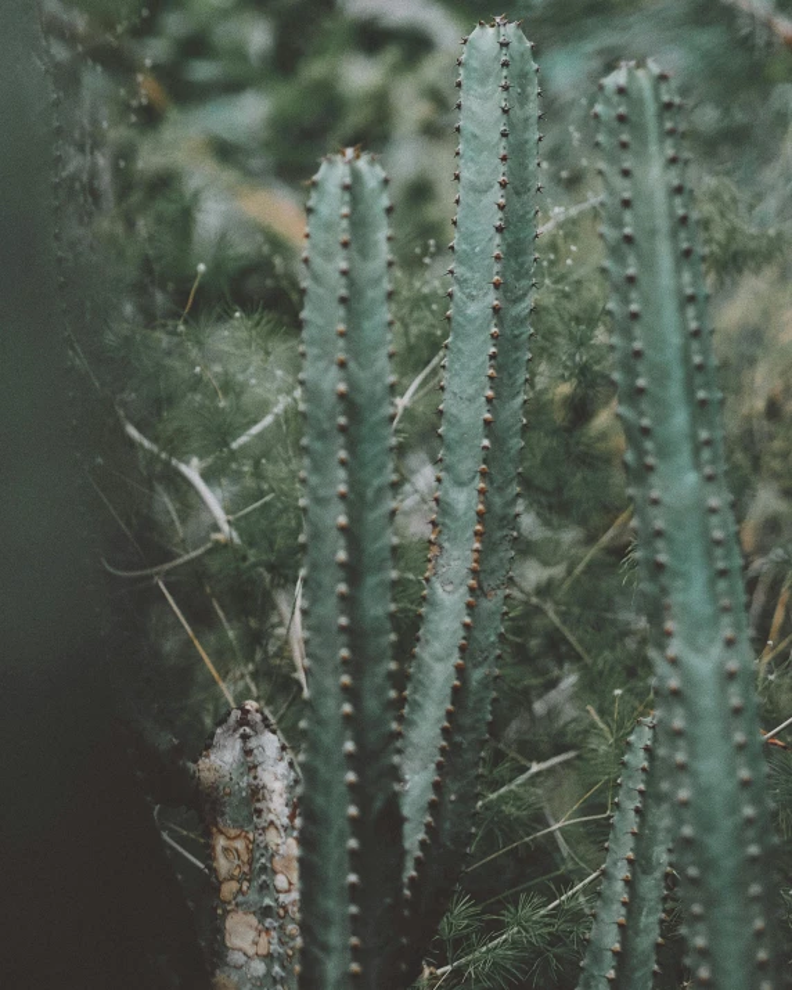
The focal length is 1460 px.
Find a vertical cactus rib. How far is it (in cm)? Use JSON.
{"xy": [474, 461], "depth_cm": 86.5}
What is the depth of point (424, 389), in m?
1.21
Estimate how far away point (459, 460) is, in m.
0.86
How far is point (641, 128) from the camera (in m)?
0.71
